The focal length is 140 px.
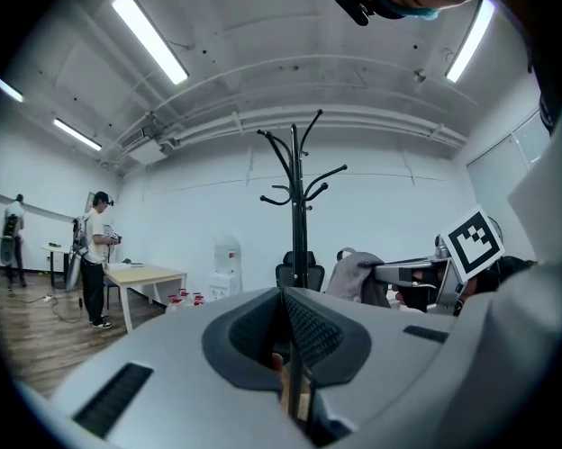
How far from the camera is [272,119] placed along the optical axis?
5.103ft

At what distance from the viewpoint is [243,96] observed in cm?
153.9

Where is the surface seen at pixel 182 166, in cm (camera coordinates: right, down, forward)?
(-200.4, -117.6, 228.3)

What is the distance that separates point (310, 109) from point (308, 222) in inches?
56.67

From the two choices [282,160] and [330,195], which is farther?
[330,195]

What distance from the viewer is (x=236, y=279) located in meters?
1.599

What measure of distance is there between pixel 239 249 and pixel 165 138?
7.902 feet

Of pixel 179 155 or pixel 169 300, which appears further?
pixel 179 155

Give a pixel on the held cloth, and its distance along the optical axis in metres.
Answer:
(356, 276), 0.192 metres

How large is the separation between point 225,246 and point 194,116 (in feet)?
7.311

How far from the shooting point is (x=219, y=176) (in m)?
2.066

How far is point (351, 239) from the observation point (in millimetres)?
1589

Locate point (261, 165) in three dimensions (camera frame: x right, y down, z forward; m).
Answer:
(-0.299, -0.917, 1.986)

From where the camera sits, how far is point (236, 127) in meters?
1.646

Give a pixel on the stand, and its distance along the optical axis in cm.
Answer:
(299, 201), 48.7 cm

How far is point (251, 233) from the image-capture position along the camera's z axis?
1.808 metres

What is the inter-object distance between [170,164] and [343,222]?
3.558m

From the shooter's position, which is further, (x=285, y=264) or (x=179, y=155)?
(x=179, y=155)

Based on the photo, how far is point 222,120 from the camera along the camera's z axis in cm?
149.9
